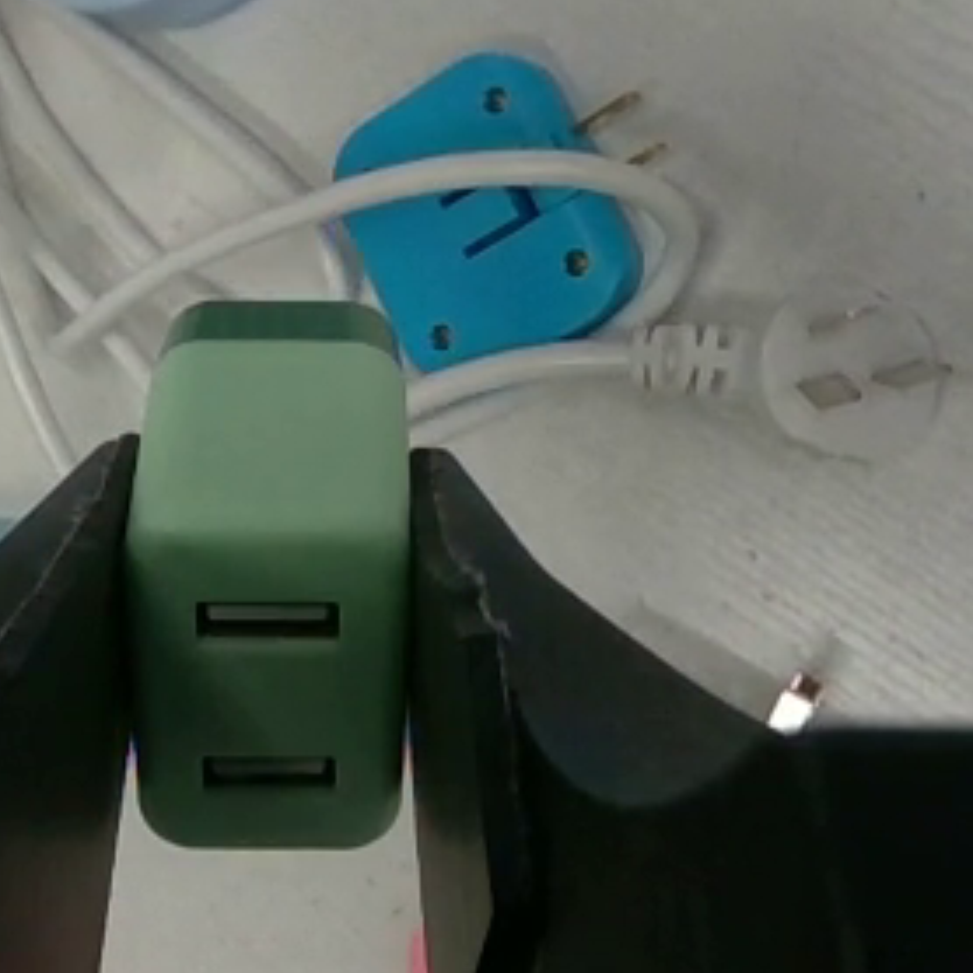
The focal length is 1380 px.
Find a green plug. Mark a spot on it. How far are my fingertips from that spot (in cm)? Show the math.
Where the fingertips would meet: pixel (279, 481), depth ≈ 14.9 cm
Green plug: pixel (267, 572), depth ≈ 12.1 cm
Ahead = object depth - fingertip depth = 12.1 - 14.9 = -2.8 cm
Right of the fingertips ≈ 0.0 cm
Down from the fingertips ≈ 0.5 cm
Straight-line distance = √(ahead² + right² + down²) = √((-2.8)² + 0.0² + 0.5²) = 2.8 cm
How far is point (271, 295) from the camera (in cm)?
35.0
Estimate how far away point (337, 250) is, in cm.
33.7
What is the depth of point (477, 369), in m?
0.304
